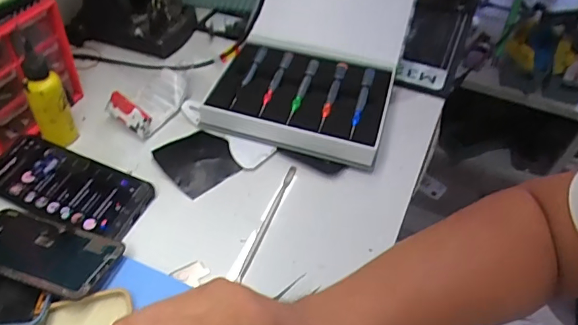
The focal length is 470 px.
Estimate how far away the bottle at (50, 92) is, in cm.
46.4
